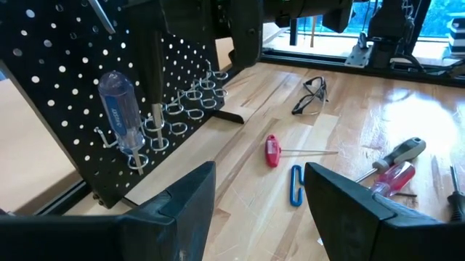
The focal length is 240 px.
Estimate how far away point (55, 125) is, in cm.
24.3
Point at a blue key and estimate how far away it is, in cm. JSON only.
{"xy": [296, 185], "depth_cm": 35.6}
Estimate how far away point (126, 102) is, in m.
0.199
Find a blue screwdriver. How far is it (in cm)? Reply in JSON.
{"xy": [119, 112], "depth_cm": 20.3}
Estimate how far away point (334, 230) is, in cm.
7.8
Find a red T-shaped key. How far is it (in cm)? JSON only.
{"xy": [274, 151], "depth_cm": 40.3}
